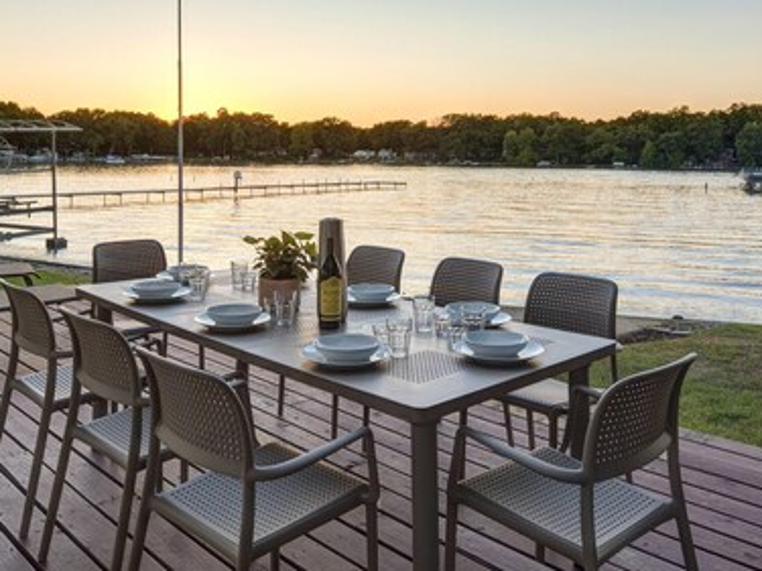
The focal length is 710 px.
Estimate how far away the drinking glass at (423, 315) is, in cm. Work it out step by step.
Endpoints: (423, 295), (426, 335)
Real span ≈ 13.7 cm
Span in pixels = sqrt((426 - 423)^2 + (335 - 295)^2) = 40 px
Depth = focal length * real span / span in pixels = 710 * 13.7 / 40 = 243.2 cm
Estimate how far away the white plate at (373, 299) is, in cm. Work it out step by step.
Endpoints: (347, 294), (398, 299)
Real span ≈ 20.2 cm
Span in pixels = sqrt((398 - 347)^2 + (299 - 294)^2) = 51 px
Depth = focal length * real span / span in pixels = 710 * 20.2 / 51 = 281.2 cm
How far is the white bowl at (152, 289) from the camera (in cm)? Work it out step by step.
Endpoints: (129, 287), (181, 287)
Real span ≈ 20.7 cm
Span in pixels = 181 - 129 = 52 px
Depth = focal length * real span / span in pixels = 710 * 20.7 / 52 = 282.6 cm
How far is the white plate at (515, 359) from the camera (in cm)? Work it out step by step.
Endpoints: (453, 350), (544, 349)
Real span ≈ 26.2 cm
Span in pixels = sqrt((544 - 453)^2 + (350 - 349)^2) = 91 px
Depth = focal length * real span / span in pixels = 710 * 26.2 / 91 = 204.4 cm
